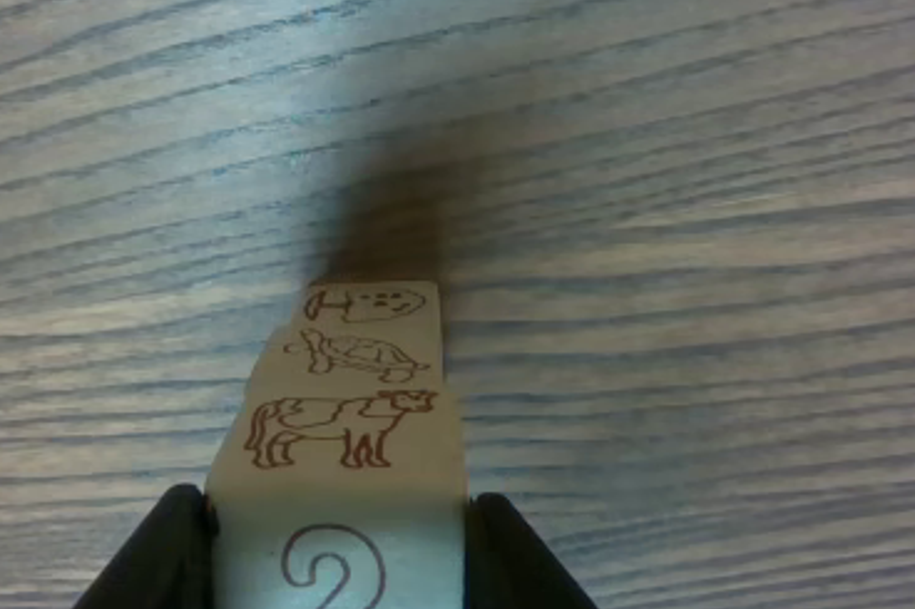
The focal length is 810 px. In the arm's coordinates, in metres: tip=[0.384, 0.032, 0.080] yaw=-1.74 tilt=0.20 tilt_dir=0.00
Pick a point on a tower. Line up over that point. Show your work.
Tower: pixel (371, 324)
Where the gripper would land: (360, 535)
Gap right in the image: about 0.000 m
Gap up in the image: about 0.006 m
Image right, in the arm's axes = (cos(yaw), sin(yaw)) = (cos(-1.74), sin(-1.74)) = (-0.168, -0.986)
Image up, in the arm's axes = (-sin(yaw), cos(yaw)) = (0.986, -0.168)
Move = gap right * image right + gap up * image up = 0.000 * (-0.168, -0.986) + 0.006 * (0.986, -0.168) = (0.006, -0.001) m
New position = tip + move = (0.384, 0.032) + (0.006, -0.001) = (0.390, 0.031) m
Length of the move = sqrt(0.006^2 + (-0.001)^2) = 0.006 m
Lined up already (within 0.02 m)? 0.006 < 0.02, so yes
